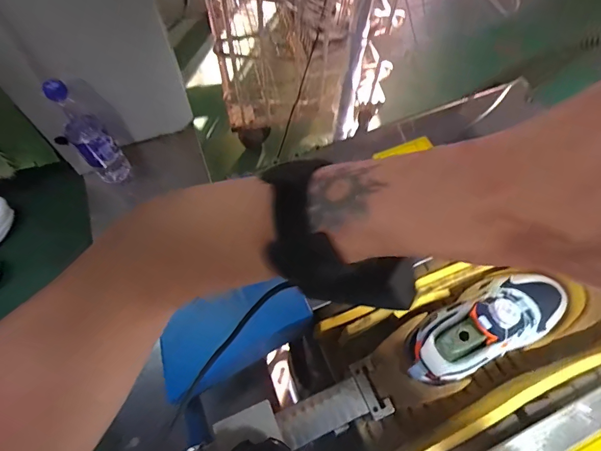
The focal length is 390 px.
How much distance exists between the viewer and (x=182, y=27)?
1.61 m

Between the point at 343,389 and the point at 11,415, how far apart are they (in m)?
0.31

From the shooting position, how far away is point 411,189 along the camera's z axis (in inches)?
6.60

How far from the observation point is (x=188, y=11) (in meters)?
1.73

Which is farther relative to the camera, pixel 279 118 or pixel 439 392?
pixel 279 118

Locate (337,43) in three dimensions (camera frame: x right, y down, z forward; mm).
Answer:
(117, -568, 1212)

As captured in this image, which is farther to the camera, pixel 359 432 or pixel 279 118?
pixel 279 118

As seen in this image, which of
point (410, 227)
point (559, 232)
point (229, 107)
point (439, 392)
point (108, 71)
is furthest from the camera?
point (229, 107)

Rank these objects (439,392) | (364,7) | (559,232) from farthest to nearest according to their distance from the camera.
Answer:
1. (364,7)
2. (439,392)
3. (559,232)

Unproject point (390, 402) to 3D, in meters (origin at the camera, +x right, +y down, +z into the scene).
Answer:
(0.093, 0.183, 0.404)

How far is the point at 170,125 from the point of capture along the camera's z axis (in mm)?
901

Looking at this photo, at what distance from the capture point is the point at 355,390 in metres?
0.41

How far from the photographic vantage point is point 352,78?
109.6 centimetres

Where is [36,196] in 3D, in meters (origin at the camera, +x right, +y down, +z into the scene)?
(-0.526, -0.058, 0.778)

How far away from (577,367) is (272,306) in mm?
328

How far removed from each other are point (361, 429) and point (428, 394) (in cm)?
9.0

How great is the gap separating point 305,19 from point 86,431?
1180 mm

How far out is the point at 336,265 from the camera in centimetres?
19.5

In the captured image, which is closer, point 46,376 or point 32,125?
point 46,376

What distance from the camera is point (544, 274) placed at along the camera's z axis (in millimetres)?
491

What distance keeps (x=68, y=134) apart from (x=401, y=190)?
646 mm

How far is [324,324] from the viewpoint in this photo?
0.42 meters

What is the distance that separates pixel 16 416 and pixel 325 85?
1311 millimetres
